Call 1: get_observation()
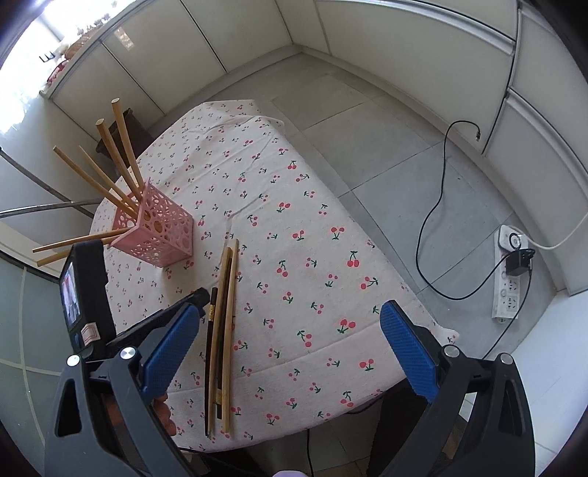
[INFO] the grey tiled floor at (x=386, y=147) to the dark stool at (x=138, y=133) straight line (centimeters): 102.6
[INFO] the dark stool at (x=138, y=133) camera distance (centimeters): 78.4
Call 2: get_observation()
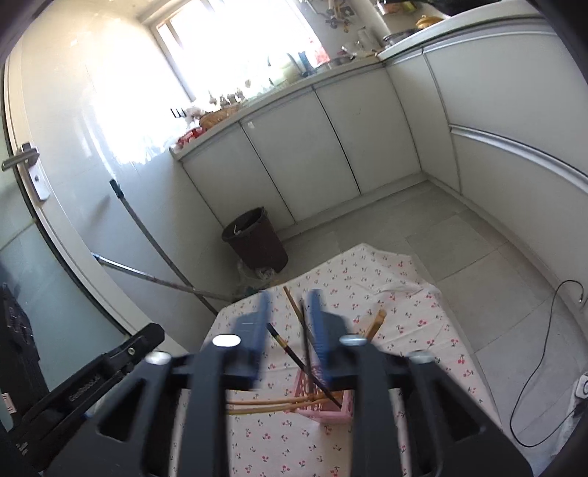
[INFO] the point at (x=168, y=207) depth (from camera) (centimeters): 91.1
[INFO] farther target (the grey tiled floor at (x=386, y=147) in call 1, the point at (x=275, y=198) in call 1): grey tiled floor at (x=386, y=147) in call 1
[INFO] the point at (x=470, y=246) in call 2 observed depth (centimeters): 66.8
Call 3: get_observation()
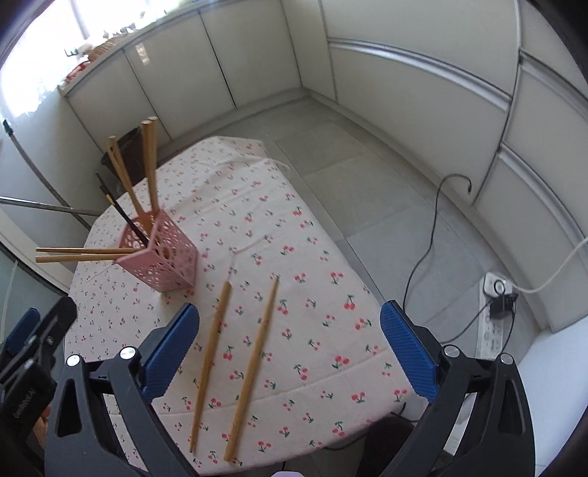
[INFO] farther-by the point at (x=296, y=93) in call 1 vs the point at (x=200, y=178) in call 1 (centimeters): 44.5
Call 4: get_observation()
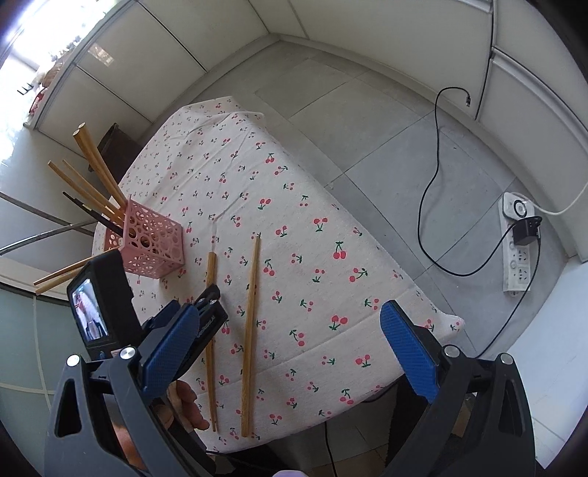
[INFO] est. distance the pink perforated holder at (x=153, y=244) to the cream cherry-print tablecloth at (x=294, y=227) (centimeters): 17.9
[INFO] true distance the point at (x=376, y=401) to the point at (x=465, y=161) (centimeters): 60.3
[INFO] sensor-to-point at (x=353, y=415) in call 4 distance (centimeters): 39.2
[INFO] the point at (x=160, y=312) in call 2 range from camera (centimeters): 65.9
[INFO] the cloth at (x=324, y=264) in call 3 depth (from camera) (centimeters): 27.4
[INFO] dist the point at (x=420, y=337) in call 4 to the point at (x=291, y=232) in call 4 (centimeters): 17.8
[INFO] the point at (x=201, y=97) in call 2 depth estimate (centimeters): 142.2
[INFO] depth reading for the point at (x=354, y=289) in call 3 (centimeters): 24.9
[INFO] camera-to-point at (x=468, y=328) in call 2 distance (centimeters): 46.4
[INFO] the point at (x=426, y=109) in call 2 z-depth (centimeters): 72.6
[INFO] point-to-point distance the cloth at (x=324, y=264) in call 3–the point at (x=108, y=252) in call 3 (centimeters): 27.4
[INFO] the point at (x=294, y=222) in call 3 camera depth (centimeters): 32.1
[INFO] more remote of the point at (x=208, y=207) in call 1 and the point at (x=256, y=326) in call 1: point at (x=208, y=207) in call 1
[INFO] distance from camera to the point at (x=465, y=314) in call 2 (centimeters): 50.4
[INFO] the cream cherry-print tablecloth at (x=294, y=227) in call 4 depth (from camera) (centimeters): 23.9
